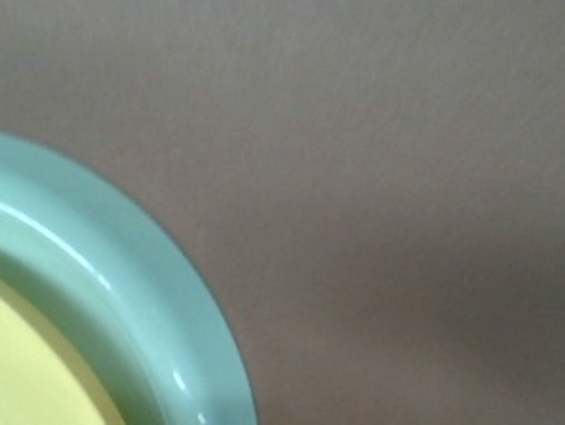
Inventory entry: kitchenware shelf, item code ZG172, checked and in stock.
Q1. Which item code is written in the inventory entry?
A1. ZG172

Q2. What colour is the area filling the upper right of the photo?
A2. It is a greyish brown.

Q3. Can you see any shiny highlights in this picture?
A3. Yes, on the curved rim.

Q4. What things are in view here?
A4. A round teal rimmed dish, a smooth yellow item within it, and a plain surface.

Q5. How far do you reckon pixel (223, 300) is from the point at (181, 351) (centimetres)? Answer in JSON.
A5. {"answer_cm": 1.8}

